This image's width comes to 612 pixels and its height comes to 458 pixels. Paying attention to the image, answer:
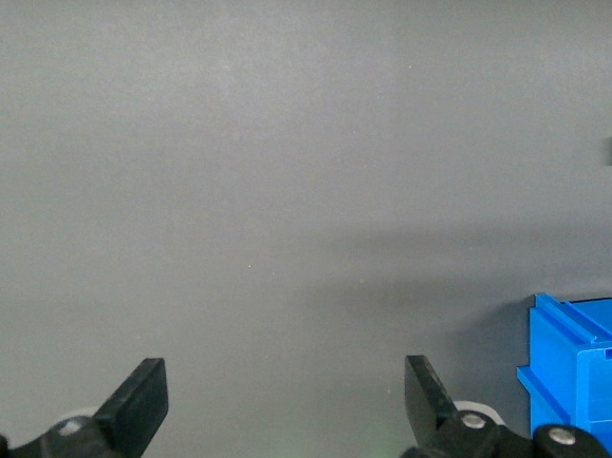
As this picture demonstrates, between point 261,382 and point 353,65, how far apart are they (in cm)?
46.6

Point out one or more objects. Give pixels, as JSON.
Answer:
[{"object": "bin", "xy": [594, 383]}]

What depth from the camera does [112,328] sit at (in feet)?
1.986

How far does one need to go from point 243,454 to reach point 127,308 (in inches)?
11.60

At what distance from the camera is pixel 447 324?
23.00 inches

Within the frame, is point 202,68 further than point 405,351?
No

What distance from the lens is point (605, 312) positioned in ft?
1.733

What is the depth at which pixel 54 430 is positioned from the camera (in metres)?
0.106

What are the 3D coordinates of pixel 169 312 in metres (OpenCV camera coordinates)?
(-0.198, 0.122, 0.596)

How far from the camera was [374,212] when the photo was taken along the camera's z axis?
21.75 inches

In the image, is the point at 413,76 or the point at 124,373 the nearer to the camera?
the point at 413,76

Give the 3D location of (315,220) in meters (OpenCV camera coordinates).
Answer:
(0.013, -0.012, 0.558)

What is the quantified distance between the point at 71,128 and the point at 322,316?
16.73 inches

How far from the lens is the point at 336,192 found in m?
0.549

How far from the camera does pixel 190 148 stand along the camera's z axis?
54.2cm

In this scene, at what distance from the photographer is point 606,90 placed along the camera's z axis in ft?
1.663

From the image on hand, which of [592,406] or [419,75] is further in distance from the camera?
[592,406]

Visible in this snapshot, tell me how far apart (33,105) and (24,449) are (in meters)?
0.560
